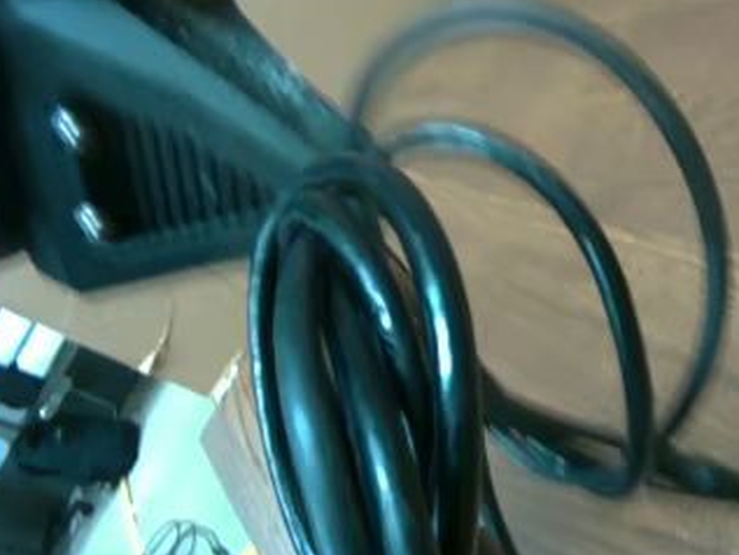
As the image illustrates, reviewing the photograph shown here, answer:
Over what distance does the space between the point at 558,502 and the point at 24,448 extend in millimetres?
3675

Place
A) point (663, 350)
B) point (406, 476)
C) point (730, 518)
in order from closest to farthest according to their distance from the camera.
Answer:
point (406, 476) < point (730, 518) < point (663, 350)

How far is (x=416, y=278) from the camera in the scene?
0.271 ft

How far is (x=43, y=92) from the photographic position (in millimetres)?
158

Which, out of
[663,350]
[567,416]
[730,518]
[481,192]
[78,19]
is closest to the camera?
[78,19]

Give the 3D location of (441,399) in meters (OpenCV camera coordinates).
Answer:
(0.007, 0.012, 0.076)

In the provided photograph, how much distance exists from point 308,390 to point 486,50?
0.87m

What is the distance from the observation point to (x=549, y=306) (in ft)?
1.94

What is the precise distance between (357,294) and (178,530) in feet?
10.62

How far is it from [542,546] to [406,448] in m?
0.46

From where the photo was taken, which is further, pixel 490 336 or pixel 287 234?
pixel 490 336

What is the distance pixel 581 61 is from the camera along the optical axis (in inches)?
28.31

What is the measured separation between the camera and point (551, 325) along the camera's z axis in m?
0.58

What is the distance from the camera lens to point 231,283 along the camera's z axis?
100.7cm

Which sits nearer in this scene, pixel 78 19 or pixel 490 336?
pixel 78 19

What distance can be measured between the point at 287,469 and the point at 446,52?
958 mm

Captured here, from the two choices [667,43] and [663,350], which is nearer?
[663,350]

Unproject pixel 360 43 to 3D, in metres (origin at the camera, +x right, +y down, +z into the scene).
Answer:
(-0.010, -0.310, 1.011)

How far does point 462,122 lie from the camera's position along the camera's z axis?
0.85 meters

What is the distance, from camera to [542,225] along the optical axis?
2.122 ft

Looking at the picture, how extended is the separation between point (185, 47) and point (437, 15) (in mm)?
946

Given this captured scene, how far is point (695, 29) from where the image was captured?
23.78 inches

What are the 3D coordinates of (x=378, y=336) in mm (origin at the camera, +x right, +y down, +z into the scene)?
(1, 6, 80)
